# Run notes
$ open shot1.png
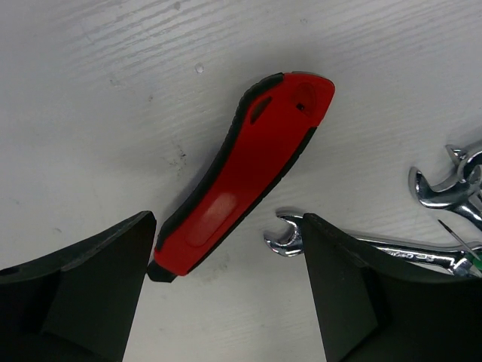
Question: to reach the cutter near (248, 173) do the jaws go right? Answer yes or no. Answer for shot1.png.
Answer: yes

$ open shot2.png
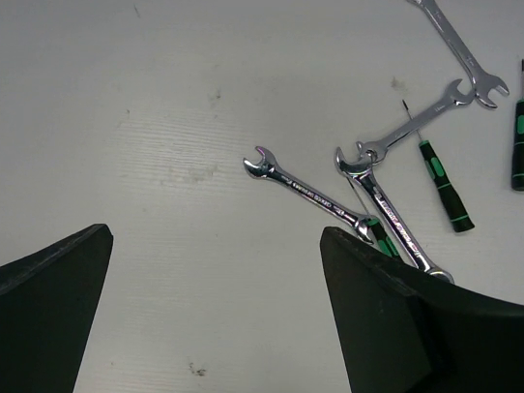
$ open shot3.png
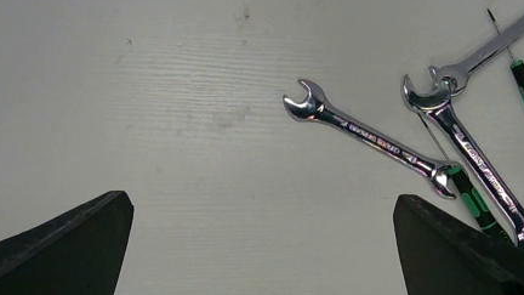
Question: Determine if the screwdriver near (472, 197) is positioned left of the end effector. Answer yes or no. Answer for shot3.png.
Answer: no

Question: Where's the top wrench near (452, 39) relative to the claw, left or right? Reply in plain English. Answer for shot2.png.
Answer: Right, as far as I can tell.

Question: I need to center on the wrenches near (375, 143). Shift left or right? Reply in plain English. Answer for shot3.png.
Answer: That's right.

